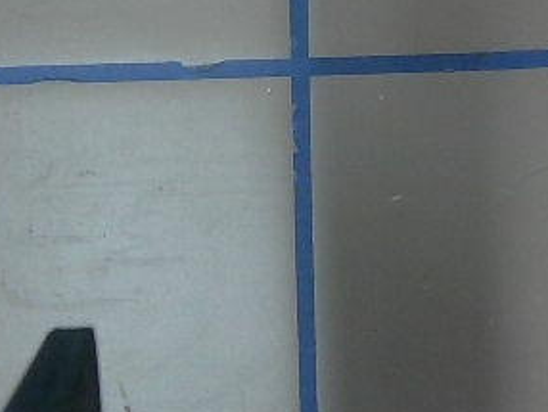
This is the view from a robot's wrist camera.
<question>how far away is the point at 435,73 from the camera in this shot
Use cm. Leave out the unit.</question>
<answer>47.6</answer>
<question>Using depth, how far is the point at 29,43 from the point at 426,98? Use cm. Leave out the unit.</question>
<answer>21.5</answer>
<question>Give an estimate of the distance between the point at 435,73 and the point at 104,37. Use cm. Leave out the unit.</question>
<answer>17.9</answer>
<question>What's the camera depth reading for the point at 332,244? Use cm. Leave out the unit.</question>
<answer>49.8</answer>
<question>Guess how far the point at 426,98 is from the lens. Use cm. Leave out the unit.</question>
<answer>47.9</answer>
